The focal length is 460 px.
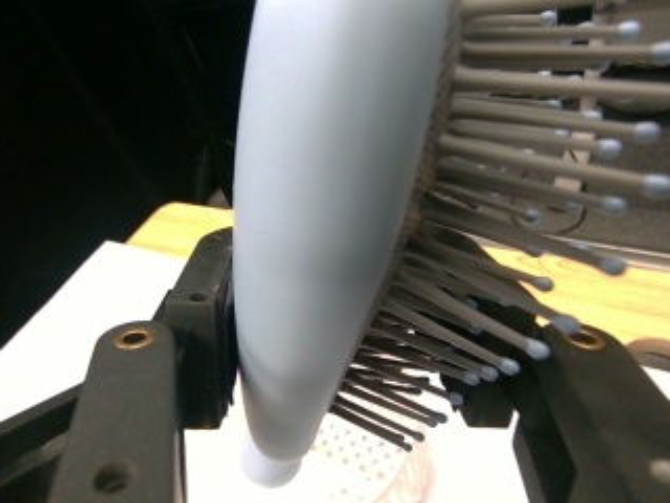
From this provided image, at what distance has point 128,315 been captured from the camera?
1.412ft

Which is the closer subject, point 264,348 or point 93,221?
point 264,348

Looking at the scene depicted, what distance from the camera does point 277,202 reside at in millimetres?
54

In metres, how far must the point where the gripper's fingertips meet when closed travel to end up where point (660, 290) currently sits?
0.325

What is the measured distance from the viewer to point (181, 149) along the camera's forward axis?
4.882ft

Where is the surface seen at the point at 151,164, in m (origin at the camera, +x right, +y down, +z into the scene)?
(-0.580, -0.275, 1.393)

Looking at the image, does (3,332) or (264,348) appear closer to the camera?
(264,348)

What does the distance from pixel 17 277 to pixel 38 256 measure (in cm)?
7.2

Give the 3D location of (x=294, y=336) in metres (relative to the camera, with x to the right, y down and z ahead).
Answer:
(-0.006, 0.012, 0.066)

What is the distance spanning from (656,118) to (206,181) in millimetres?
1438

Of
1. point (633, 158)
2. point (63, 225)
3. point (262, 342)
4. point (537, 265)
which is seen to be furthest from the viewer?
point (633, 158)

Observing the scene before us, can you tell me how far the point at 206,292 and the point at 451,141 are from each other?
0.047 m

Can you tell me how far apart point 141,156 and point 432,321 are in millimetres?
1441

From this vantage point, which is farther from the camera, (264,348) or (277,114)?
(264,348)

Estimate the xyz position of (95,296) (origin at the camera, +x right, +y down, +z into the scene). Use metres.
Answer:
(-0.256, 0.048, 0.464)

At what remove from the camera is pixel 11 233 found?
3.318ft

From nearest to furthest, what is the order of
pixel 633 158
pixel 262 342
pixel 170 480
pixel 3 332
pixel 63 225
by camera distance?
pixel 170 480, pixel 262 342, pixel 3 332, pixel 63 225, pixel 633 158

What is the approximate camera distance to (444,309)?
0.074 meters

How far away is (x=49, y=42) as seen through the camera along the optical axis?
3.373ft

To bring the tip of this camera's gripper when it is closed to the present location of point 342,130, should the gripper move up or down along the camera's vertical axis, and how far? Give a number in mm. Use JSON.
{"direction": "up", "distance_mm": 19}

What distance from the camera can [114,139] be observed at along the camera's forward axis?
1246 mm

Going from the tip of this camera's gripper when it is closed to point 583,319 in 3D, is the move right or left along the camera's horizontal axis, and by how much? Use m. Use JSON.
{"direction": "right", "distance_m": 0.176}

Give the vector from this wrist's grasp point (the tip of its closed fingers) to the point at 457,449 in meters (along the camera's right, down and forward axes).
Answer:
(0.074, 0.111, 0.165)

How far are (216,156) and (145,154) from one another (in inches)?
8.62

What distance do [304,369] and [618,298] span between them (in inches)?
13.48

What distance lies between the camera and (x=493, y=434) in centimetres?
27.9

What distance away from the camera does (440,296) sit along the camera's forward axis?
2.88 inches
